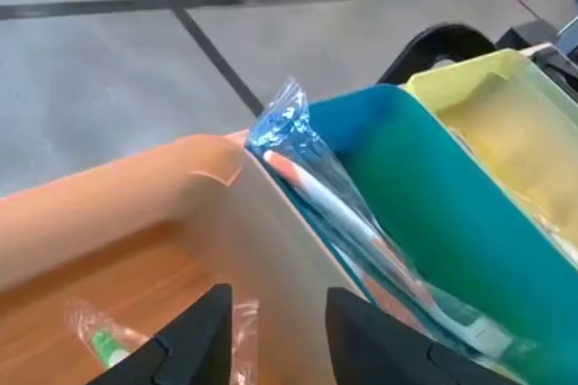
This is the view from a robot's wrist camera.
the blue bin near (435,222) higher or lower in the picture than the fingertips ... Higher
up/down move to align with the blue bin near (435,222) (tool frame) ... 22 millimeters down
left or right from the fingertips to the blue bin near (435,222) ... Right
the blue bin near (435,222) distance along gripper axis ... 144 millimeters
